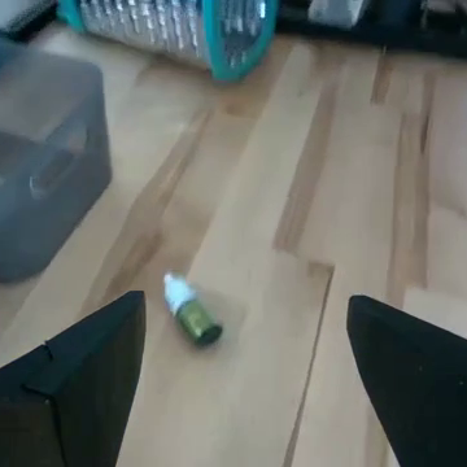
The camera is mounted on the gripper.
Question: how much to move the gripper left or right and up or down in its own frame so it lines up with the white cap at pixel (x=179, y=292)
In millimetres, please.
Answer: left 28 millimetres, down 58 millimetres

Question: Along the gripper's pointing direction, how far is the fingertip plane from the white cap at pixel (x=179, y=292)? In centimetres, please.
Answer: 12.2 centimetres

